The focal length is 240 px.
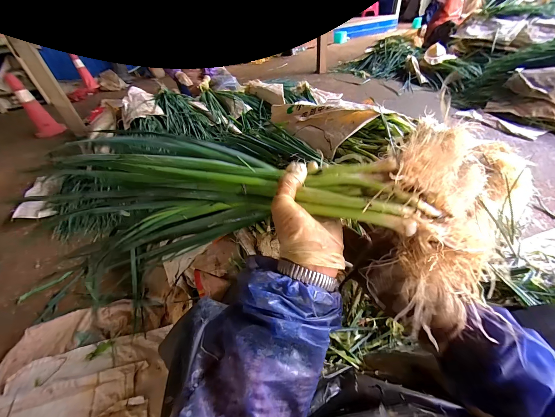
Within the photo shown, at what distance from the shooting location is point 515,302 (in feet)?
2.19

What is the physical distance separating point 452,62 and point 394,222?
2733 mm

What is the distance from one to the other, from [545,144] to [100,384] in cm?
234.5

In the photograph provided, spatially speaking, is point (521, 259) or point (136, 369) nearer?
point (136, 369)

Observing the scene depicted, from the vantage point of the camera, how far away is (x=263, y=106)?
5.437 feet

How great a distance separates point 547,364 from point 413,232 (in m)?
0.19

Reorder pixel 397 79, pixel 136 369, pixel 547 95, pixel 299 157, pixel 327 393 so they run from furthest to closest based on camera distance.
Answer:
pixel 397 79 → pixel 547 95 → pixel 136 369 → pixel 299 157 → pixel 327 393

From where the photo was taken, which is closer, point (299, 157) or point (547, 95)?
point (299, 157)

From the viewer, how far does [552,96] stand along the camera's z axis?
139.5 cm

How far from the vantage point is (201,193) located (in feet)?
1.02

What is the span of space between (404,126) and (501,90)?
1754 millimetres

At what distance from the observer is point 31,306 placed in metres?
0.96

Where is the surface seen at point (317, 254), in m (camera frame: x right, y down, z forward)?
(0.039, 0.045, 0.234)

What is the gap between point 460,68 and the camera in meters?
2.04

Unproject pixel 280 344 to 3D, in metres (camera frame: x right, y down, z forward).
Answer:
(0.003, 0.128, 0.224)

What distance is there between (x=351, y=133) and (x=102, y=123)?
1543 mm

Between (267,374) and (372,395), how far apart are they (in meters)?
0.23

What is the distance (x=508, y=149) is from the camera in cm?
100.1

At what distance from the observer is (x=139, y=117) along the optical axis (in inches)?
52.81

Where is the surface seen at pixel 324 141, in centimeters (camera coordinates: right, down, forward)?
(14.5, -20.9, 74.0)

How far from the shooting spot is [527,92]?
150.6cm

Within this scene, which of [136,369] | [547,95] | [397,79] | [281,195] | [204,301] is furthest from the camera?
[397,79]

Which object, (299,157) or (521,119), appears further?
(521,119)
